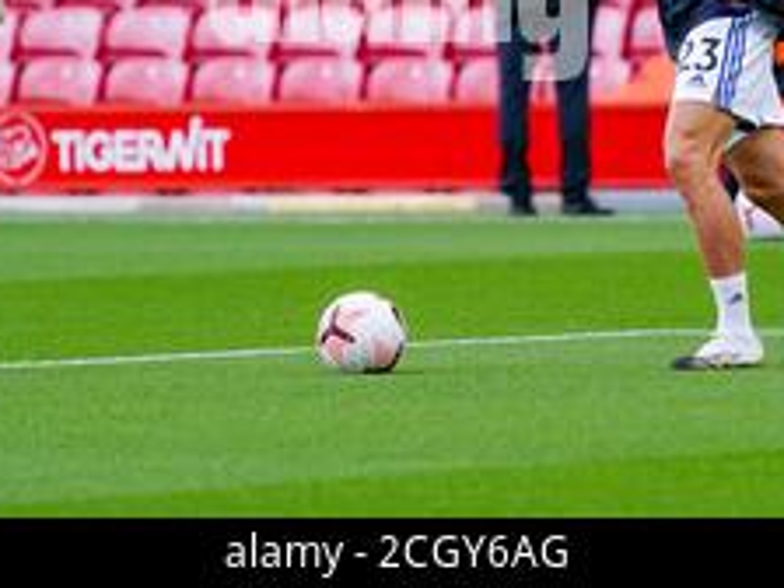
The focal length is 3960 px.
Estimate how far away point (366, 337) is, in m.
12.219
